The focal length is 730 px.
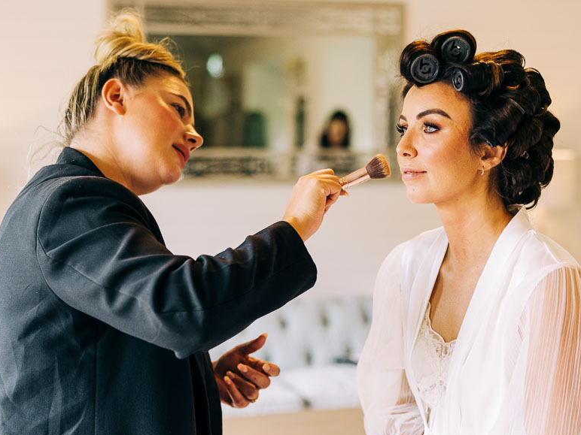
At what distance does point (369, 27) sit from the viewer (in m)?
4.22

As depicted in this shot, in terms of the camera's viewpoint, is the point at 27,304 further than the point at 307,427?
No

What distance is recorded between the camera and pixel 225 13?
4.04m

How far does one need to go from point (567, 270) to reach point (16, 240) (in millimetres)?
915

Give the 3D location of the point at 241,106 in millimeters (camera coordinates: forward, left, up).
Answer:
(4087, 272, 616)

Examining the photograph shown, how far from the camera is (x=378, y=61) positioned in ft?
13.8

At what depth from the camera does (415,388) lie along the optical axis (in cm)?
151

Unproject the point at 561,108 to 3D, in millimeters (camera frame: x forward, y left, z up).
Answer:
(4626, -1714, 691)

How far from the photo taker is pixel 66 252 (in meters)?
0.99

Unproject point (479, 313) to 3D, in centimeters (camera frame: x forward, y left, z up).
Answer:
(136, -35, -18)

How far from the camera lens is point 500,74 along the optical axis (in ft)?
4.56

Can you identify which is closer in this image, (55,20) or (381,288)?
(381,288)

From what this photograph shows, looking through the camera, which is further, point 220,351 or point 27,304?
point 220,351

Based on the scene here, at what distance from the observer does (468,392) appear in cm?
135

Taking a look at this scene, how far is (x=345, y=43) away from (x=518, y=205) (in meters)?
2.84

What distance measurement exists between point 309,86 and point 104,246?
130 inches

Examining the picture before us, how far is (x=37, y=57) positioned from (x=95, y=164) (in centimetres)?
295

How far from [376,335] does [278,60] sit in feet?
9.00

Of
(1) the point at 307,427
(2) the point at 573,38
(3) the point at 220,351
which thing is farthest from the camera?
(2) the point at 573,38

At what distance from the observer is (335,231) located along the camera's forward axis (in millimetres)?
4260

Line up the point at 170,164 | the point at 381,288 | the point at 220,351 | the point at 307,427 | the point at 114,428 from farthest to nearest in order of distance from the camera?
the point at 220,351, the point at 307,427, the point at 381,288, the point at 170,164, the point at 114,428

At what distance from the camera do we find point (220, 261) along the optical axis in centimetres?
99

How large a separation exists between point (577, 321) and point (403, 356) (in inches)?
16.5
